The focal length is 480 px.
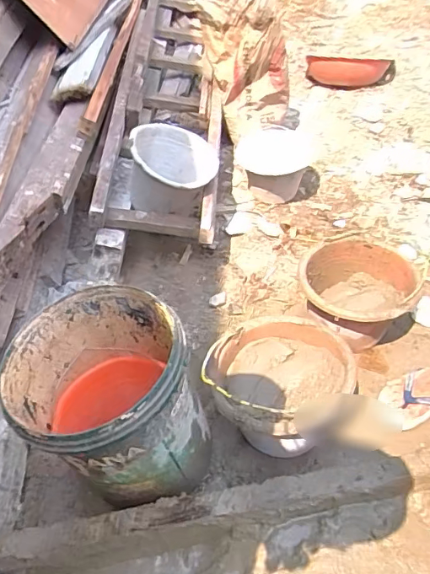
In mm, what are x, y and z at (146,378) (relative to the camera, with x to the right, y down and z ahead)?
(-138, 184, 974)

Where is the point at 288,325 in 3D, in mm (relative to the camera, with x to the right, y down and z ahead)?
(159, 84, 1042)

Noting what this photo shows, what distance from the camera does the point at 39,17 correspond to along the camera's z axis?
5.801ft

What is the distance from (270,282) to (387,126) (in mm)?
1034

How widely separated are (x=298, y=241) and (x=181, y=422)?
83.8 centimetres

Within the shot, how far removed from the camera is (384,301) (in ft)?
3.90

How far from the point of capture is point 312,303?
42.63 inches

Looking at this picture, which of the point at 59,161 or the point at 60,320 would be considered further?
the point at 59,161

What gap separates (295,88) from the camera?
7.737ft

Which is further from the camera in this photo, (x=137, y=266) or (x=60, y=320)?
(x=137, y=266)

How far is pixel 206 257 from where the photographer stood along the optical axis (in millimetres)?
1484

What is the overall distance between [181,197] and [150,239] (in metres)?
0.17

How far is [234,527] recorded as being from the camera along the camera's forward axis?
2.707 ft

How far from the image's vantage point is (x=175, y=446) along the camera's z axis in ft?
2.73

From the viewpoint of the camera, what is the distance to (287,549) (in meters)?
0.81

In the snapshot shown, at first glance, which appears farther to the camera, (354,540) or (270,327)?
(270,327)

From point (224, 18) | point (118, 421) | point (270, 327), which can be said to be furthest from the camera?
point (224, 18)

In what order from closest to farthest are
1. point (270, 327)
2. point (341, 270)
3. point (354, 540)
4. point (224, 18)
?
point (354, 540) → point (270, 327) → point (341, 270) → point (224, 18)

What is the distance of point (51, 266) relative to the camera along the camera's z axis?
1.38 metres

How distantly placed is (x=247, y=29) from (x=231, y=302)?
0.95 m

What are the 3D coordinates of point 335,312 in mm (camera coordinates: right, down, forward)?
(267, 56, 1062)

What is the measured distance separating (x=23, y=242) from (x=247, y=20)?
1.08 metres

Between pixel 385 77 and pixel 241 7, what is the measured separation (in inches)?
35.63
